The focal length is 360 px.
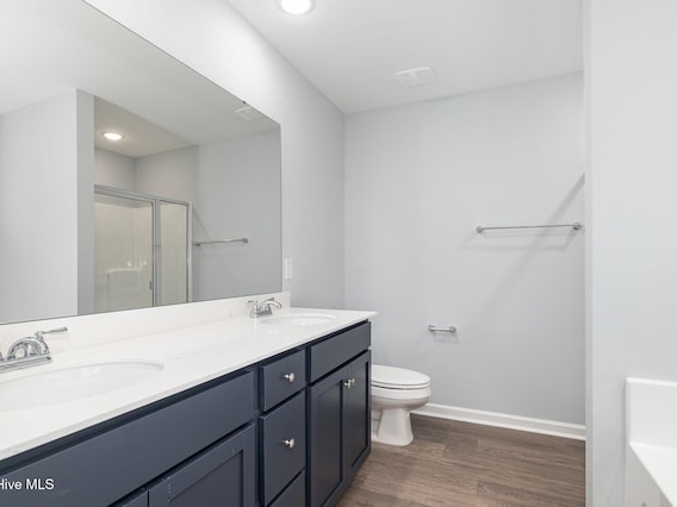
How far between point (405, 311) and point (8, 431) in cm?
246

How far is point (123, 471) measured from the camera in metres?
0.69

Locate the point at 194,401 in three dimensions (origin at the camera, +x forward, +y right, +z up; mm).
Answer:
(854, -343, -354)

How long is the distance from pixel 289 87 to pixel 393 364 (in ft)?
6.93

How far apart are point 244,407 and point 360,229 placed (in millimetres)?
2073

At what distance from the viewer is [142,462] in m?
0.73

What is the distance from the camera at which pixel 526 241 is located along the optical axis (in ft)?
8.12

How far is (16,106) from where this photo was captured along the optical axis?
3.29 feet

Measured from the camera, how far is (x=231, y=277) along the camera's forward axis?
70.8 inches

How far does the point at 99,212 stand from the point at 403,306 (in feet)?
6.99

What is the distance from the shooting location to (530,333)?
8.10 feet

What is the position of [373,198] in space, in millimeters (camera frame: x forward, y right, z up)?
(2903, 279, 444)

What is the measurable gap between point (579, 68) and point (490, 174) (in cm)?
81

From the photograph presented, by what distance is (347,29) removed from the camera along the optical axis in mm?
1936

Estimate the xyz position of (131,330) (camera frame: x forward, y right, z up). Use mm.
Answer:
(1295, -753, -279)

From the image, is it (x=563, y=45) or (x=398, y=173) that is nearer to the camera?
(x=563, y=45)

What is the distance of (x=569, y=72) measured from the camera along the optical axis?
7.79 feet

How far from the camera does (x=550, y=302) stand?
2421 mm

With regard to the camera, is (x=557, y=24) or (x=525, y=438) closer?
(x=557, y=24)

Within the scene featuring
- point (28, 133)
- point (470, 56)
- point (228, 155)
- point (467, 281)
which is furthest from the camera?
point (467, 281)

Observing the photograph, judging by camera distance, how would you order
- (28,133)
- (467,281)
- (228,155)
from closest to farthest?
(28,133), (228,155), (467,281)

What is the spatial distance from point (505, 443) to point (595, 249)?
1.61m

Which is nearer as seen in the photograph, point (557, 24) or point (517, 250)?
point (557, 24)
